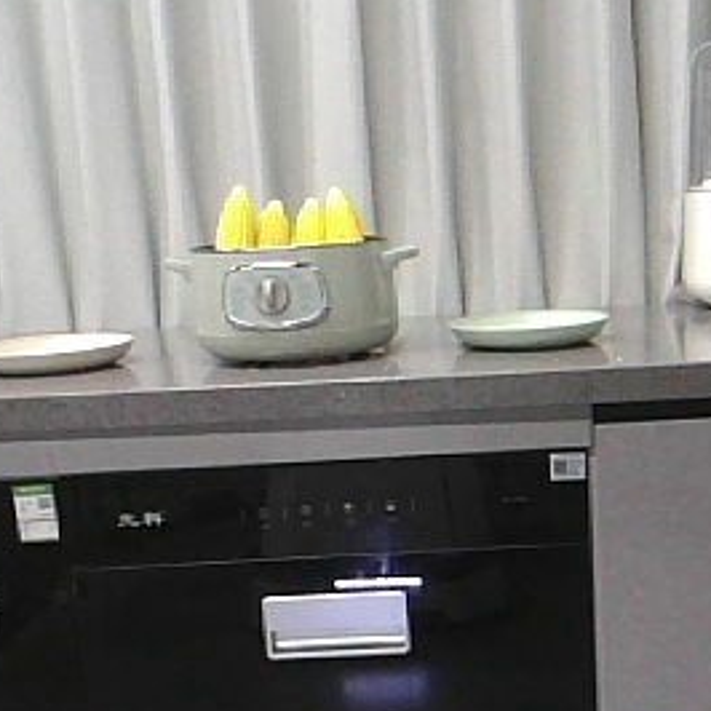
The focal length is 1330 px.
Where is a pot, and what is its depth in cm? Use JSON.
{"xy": [287, 300], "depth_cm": 147.7}
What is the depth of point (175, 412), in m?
1.42
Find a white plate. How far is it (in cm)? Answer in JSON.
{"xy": [25, 354], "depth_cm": 158.7}
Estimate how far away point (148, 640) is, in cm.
149.6
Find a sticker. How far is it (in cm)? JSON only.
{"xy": [30, 501], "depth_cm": 144.7}
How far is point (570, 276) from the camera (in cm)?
201.9
